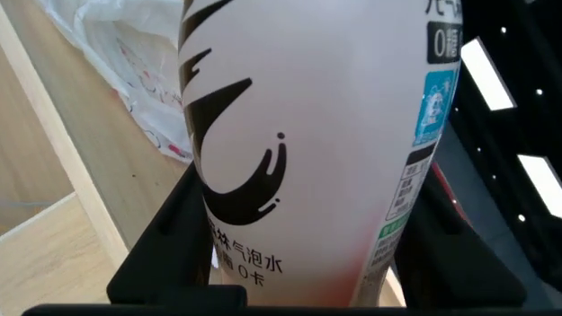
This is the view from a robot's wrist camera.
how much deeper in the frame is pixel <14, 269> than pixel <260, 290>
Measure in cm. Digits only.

18.5

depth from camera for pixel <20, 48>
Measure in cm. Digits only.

25.4

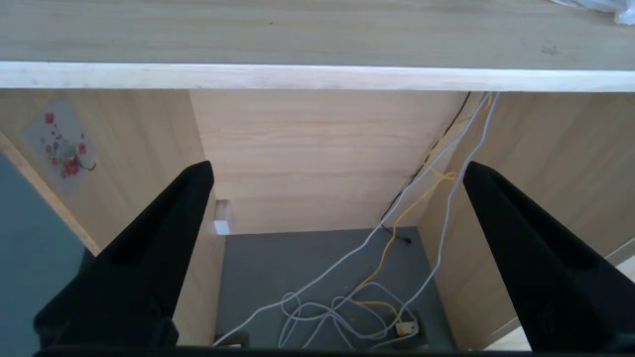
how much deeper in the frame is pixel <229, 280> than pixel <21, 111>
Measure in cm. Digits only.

80.2

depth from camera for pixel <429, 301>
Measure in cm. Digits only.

108.5

